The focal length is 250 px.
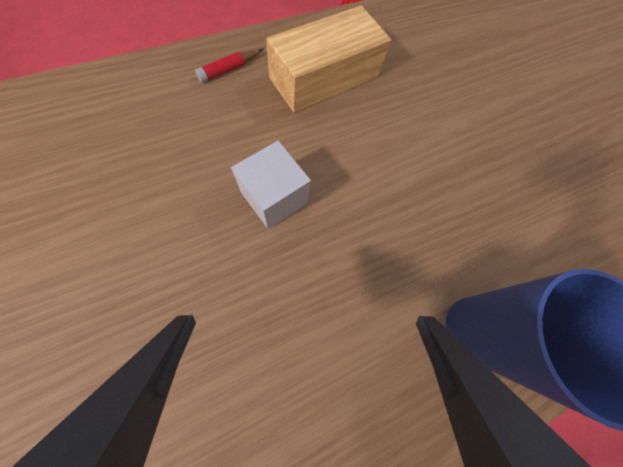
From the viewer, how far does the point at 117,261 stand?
228 mm

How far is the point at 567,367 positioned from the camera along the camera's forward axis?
0.182 m

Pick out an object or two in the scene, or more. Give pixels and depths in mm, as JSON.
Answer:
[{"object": "cup", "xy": [568, 334], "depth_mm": 189}, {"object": "marker", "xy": [225, 64], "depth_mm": 291}, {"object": "block", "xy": [273, 183], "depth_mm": 211}]

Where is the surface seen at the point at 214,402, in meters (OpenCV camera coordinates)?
(-0.079, 0.138, 0.203)

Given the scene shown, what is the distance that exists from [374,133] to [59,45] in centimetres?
175.6

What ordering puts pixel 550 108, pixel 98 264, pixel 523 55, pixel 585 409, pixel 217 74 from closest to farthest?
1. pixel 585 409
2. pixel 98 264
3. pixel 217 74
4. pixel 550 108
5. pixel 523 55

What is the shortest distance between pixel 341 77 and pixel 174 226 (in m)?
0.244

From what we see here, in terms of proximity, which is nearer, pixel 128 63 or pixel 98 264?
pixel 98 264

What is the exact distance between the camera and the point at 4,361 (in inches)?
7.81

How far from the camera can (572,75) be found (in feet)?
1.173

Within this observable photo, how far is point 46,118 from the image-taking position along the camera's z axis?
0.263 meters

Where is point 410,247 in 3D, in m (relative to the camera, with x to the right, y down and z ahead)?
(0.103, 0.015, 0.258)

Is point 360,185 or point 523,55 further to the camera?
point 523,55

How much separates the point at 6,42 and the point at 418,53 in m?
1.908

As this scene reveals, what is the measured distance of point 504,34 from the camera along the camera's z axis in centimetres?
37.0

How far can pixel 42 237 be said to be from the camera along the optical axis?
0.228 meters

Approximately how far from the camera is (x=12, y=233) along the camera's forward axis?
0.744ft

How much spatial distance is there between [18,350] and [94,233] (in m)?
0.106
